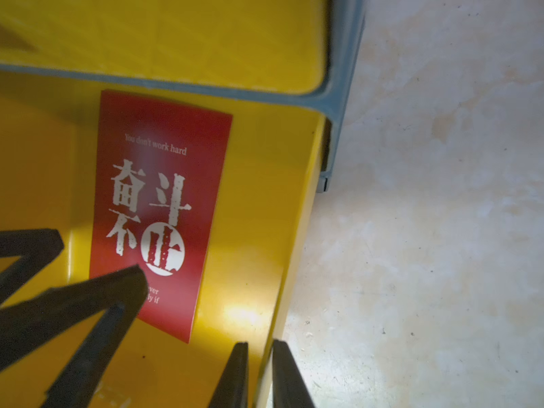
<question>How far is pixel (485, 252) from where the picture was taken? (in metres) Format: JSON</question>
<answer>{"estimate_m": 0.175}</answer>
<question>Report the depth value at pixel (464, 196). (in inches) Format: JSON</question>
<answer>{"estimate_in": 7.1}</answer>
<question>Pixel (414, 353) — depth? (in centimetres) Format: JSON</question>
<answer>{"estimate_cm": 18.0}</answer>
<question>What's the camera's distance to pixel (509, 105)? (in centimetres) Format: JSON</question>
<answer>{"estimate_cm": 17.9}</answer>
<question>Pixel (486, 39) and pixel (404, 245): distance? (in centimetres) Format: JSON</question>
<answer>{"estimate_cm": 15.6}</answer>
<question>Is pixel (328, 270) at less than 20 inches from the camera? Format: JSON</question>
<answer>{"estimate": true}</answer>
